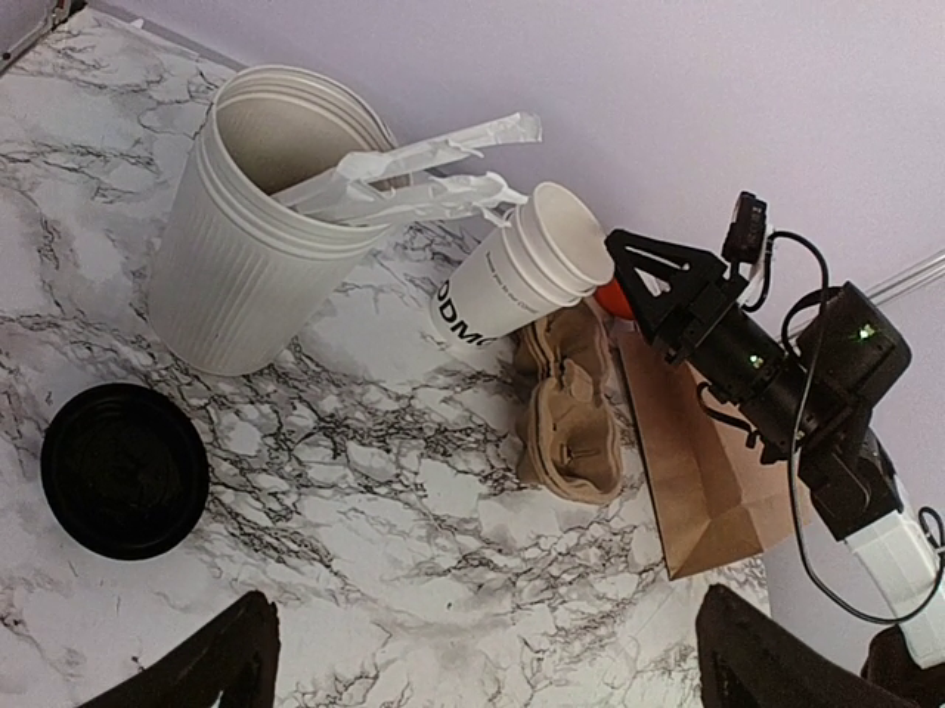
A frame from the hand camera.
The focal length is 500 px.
The forward distance from the fingertips along the gripper's pointing direction to the lid at pixel (x=126, y=475) is 0.103 m.
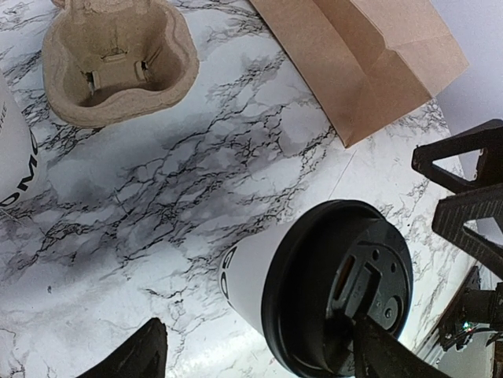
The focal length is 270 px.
The forward distance from the fingertips along the gripper's pointing direction to the cup at pixel (x=297, y=279) is 0.011 m.
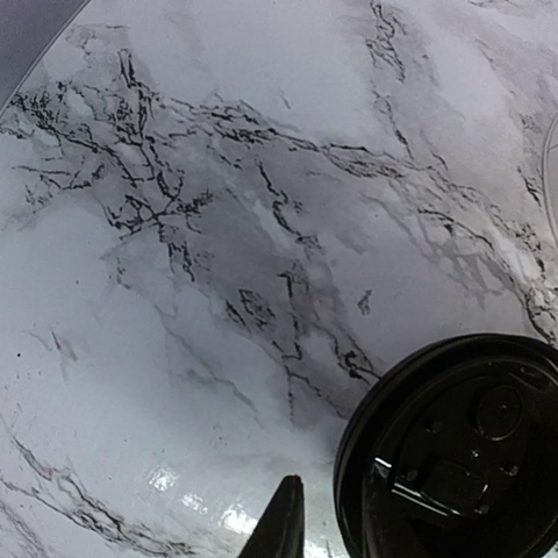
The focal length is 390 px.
The forward distance from the fingertips along the gripper's pointing direction to the lid at pixel (x=476, y=435) is 0.021 m.
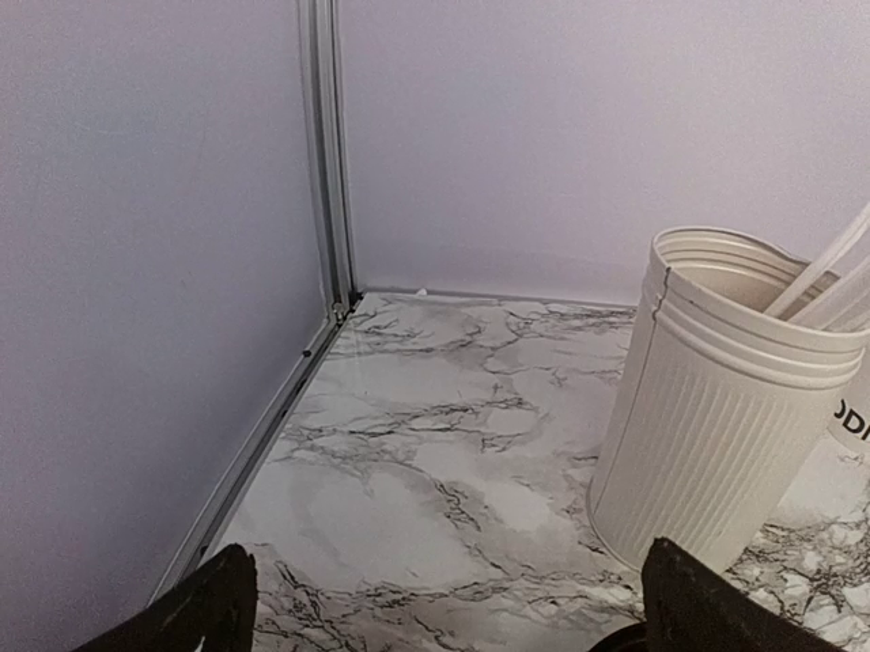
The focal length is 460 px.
The forward distance from the fingertips along the gripper's pointing direction to the white canister at pixel (x=732, y=390) is 0.058 m.
